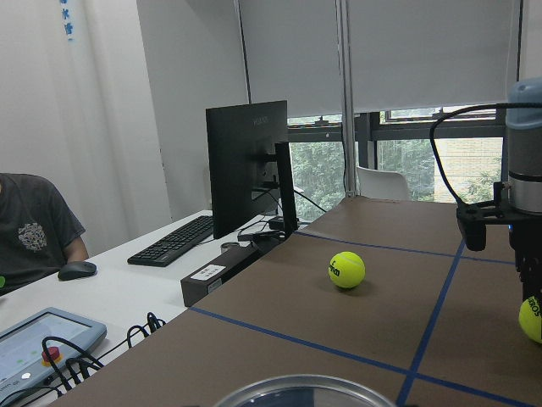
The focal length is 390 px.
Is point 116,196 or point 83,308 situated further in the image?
point 116,196

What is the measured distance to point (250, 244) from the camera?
44.88 inches

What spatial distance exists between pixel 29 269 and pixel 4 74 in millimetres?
1303

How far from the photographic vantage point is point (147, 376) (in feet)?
1.810

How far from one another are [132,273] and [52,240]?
442 mm

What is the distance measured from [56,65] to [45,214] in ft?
4.248

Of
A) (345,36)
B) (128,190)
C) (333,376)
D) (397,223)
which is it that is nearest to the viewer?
(333,376)

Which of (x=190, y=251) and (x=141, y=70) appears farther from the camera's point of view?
(x=141, y=70)

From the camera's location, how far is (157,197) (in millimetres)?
2366

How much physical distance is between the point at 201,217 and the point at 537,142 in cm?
130.0

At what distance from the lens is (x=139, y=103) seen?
7.320 ft

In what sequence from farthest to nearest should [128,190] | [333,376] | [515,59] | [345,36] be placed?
[128,190] → [515,59] → [345,36] → [333,376]

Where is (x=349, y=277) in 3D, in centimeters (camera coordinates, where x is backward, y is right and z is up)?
(-72.1, 14.4, -13.3)

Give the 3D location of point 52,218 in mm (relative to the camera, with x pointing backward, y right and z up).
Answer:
(-1398, -777, -46)

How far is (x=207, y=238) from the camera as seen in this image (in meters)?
1.384

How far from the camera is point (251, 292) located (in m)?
0.758

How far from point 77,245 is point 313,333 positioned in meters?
1.118

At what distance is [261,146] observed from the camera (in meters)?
1.146

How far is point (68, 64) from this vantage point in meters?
2.252

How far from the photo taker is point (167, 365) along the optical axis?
573 mm

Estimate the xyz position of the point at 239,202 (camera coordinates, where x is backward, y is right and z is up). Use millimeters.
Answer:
(-1056, -86, 8)

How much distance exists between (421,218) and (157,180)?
1664 millimetres

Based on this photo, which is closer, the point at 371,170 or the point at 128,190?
the point at 371,170
